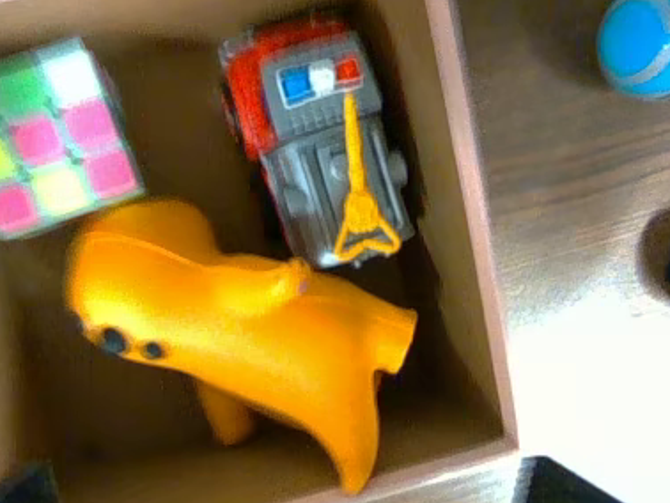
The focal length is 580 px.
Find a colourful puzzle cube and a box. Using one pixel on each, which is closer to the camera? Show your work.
Colourful puzzle cube: pixel (27, 107), depth ~ 21.2 cm
Box: pixel (18, 397), depth ~ 24.0 cm
Comparison: 21.2 < 24.0
Closer: colourful puzzle cube
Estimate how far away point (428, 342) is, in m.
0.275
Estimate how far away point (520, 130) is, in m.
0.296
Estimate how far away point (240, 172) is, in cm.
28.1
